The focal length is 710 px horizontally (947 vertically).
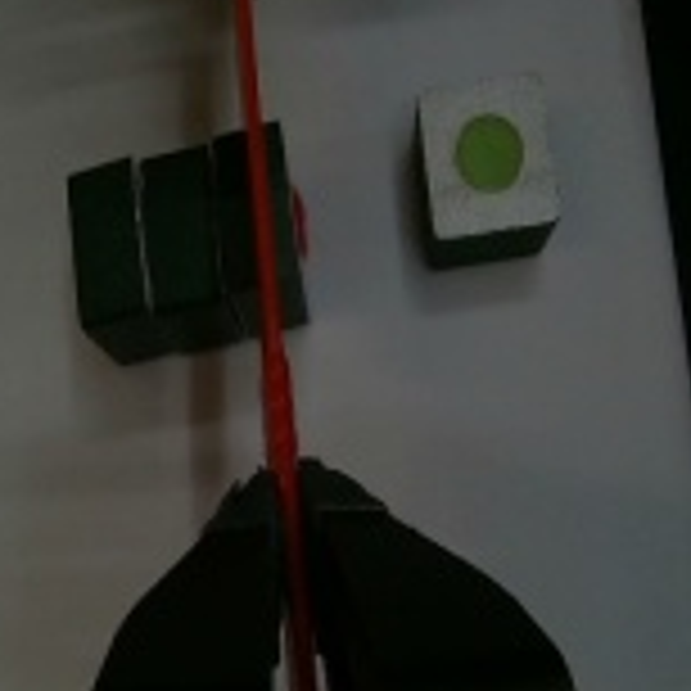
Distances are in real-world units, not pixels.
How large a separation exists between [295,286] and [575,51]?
0.11 meters

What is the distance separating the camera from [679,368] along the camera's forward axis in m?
0.22

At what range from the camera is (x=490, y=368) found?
0.23 metres

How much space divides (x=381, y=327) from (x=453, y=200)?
0.120 ft

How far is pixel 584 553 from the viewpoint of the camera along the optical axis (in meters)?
0.21

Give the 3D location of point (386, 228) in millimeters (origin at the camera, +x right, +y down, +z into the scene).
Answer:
(13, -28, 234)

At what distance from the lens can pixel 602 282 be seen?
22.9 centimetres

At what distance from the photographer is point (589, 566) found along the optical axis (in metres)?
0.21

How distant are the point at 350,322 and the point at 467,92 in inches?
2.46

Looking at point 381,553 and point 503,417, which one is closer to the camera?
point 381,553

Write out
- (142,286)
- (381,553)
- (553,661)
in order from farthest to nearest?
(142,286)
(381,553)
(553,661)

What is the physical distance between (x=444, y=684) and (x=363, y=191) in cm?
17.5

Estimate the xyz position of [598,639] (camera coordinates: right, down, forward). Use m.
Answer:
(0.073, 0.064, 0.210)

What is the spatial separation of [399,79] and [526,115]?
1.80 inches

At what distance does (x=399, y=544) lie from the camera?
0.330 ft

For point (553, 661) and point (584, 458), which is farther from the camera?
point (584, 458)

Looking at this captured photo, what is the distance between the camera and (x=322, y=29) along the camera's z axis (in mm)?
248

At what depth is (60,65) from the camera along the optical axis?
0.811ft

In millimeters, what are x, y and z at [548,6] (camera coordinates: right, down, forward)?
(66, -83, 247)

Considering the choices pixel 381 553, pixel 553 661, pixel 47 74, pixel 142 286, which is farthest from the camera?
pixel 47 74

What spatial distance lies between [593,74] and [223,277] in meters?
0.13

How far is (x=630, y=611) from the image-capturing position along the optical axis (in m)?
0.21
